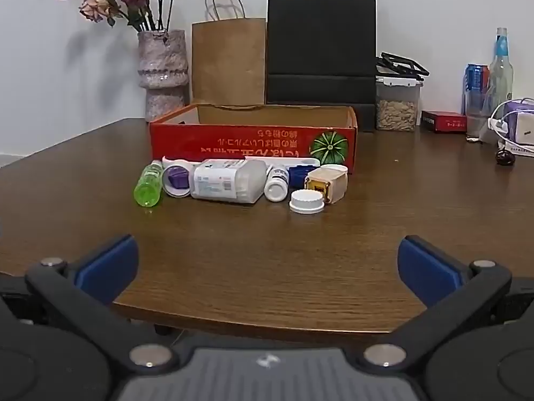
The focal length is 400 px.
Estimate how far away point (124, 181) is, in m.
0.569
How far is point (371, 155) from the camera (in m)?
0.701
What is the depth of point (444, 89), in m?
0.964
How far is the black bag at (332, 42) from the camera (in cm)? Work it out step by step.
Physical size: about 25.2 cm
Edges: (266, 42), (375, 42)
Size in pixels = 375 - 266 = 109 px
Depth = focal length * physical size / size in pixels = 400 * 25.2 / 109 = 92.5 cm
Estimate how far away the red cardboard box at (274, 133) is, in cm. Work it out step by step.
Physical size: about 32.4 cm
Edges: (149, 125), (356, 139)
Size in pixels = sqrt((356 - 149)^2 + (139 - 125)^2) = 207 px
Depth = focal length * physical size / size in pixels = 400 * 32.4 / 207 = 62.6 cm
